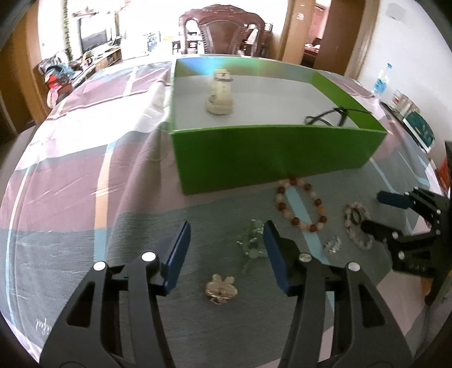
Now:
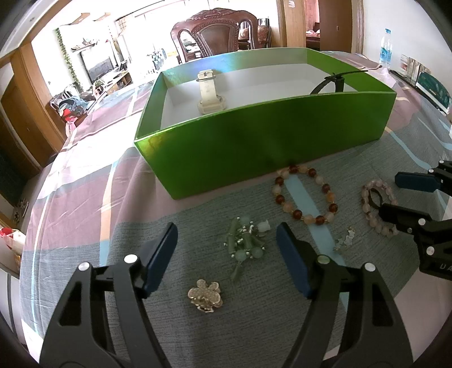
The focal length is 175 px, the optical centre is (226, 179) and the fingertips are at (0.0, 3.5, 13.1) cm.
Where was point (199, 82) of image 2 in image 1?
[216, 81]
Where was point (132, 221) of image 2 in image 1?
[137, 211]
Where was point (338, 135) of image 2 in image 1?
[331, 159]
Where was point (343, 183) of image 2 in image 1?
[331, 200]
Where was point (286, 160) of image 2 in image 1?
[286, 173]
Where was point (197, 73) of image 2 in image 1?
[211, 70]
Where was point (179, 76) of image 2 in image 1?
[192, 69]
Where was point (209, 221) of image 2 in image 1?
[220, 220]
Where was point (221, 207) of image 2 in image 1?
[231, 207]
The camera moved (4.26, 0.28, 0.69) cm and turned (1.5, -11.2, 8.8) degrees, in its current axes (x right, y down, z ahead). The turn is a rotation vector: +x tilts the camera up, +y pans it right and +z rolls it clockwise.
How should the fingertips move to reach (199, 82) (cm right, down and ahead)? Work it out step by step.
In image 1: (216, 81)
Lens distortion: large, but it has little effect on this depth
Corrected for the turn = (216, 81) rotated by (-1.5, 11.2, -8.8) degrees = (236, 87)
Shift in x = 236 − 199 = 37 px
Pixels from centre = 236 − 226 = 10 px
Depth = (focal length × move right − pixels from centre × move ahead) ÷ shift = (175 × 4.26 − 10 × 0.69) ÷ 37 = (745.5 − 6.9) ÷ 37 = 738.6 ÷ 37 = 20.0 cm
Right of the camera ≈ -3.5 cm
Down from the camera ≈ -12.6 cm
From the fingertips = (right, down, depth) − fingertips = (-3.5, -12.6, 20.0) − (0.0, 3.5, 13.1) = (-3.5, -16.1, 6.9) cm
If I closed now, would that point be between the fingertips? no
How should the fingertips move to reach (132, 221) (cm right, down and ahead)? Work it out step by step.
In image 1: (137, 211)
Lens distortion: too large to triangulate
Depth by eye ≈ 14.0 cm
Right of the camera ≈ -8.6 cm
Down from the camera ≈ 3.8 cm
From the fingertips = (right, down, depth) − fingertips = (-8.6, 3.8, 14.0) − (0.0, 3.5, 13.1) = (-8.6, 0.3, 0.9) cm
If I closed now, would that point be between the fingertips? no
